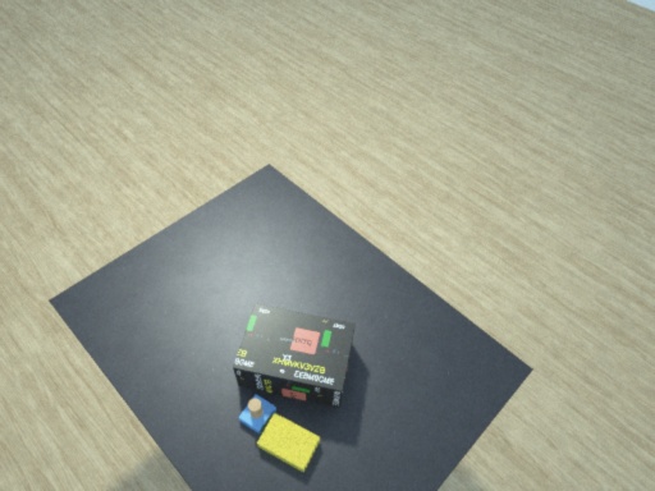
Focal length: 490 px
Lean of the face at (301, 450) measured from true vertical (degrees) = 90°
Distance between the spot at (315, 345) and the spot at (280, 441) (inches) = 8.4 inches
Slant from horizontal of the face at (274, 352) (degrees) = 0°
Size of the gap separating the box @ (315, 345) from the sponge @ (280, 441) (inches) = 2.0 inches
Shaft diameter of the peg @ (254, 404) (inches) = 1.1 inches
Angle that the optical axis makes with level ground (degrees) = 53°
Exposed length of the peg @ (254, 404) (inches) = 2.0 inches
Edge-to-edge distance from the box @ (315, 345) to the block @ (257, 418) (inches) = 0.7 inches
